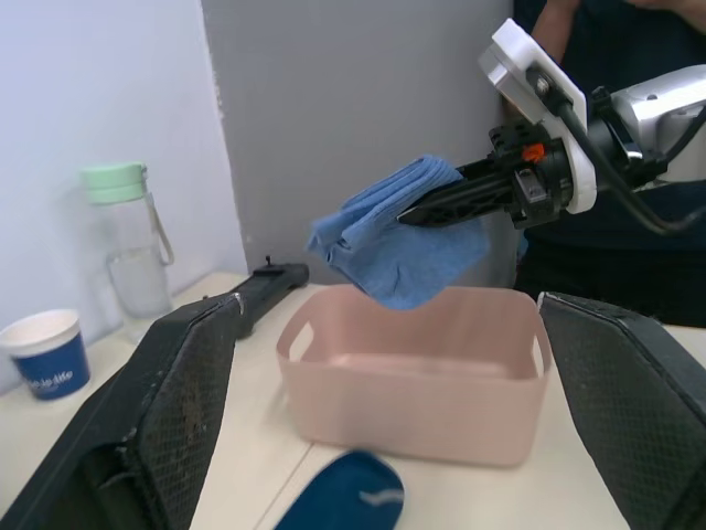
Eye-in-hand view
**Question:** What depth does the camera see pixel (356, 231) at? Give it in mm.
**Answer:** 245 millimeters

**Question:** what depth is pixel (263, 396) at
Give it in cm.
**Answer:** 47.8 centimeters

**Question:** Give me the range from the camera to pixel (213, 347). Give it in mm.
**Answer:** 80 millimeters

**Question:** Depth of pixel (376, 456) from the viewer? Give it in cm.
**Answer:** 37.4 centimeters

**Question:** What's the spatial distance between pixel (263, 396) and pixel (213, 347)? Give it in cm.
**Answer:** 42.5 centimeters

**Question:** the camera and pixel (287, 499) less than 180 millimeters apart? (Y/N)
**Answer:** N

